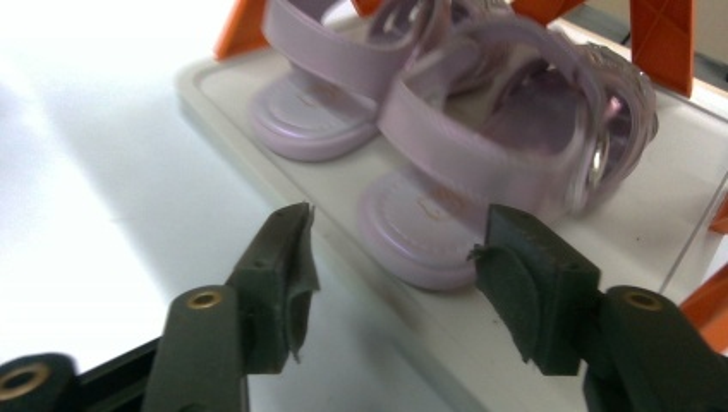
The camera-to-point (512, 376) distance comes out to 0.119 m.
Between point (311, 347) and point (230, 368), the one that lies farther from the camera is point (311, 347).
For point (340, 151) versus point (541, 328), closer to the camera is point (541, 328).
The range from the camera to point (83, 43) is 0.222 m.
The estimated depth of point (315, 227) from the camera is 0.146 m.
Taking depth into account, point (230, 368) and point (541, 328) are 0.057 m apart.
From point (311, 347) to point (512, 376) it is 0.066 m.
